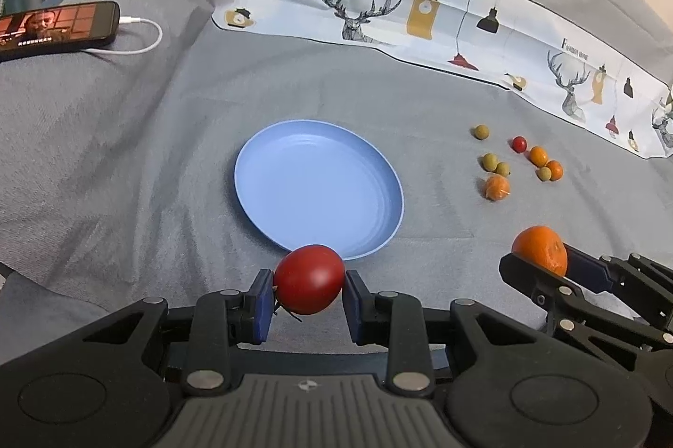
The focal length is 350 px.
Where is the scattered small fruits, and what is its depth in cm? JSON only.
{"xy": [503, 169], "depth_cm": 50.4}
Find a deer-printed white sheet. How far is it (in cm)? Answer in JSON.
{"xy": [414, 10], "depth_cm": 67.4}
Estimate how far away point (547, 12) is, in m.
0.633
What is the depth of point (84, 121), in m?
0.241
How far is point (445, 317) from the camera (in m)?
0.094
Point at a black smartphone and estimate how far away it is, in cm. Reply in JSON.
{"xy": [45, 32], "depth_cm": 23.1}
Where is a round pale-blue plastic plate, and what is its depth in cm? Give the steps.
Pixel: (273, 180)
Edge pixels: (233, 173), (404, 203)
Apparent size = sqrt((404 - 233)^2 + (203 - 173)^2) = 174 px
Physical size ≈ 19.9 cm
Depth = focal length * physical size / apparent size = 350 * 19.9 / 174 = 40.0 cm
